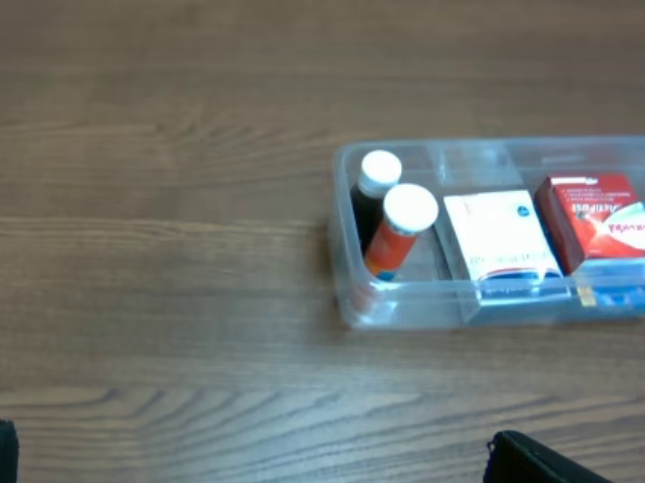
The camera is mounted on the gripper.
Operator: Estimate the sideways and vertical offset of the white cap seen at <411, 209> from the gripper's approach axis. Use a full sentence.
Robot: In gripper coordinates, pointing the fingers straight at the white cap seen at <411, 209> calls for a shift of 10.1 centimeters to the right and 2.8 centimeters down.
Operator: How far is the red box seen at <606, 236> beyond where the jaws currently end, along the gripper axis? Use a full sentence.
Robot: Along the tool axis, the red box seen at <606, 236> sits beyond the tool tip by 29.8 centimeters.
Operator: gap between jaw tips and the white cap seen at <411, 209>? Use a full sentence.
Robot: The Euclidean distance from the gripper fingertips to the white cap seen at <411, 209> is 24.9 centimeters.
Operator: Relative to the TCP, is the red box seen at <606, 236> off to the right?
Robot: yes
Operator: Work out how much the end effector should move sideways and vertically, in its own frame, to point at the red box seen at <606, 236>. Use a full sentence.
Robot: To line the gripper up with the red box seen at <606, 236> in its own frame, it should move 28.8 centimeters to the right and 7.4 centimeters down.
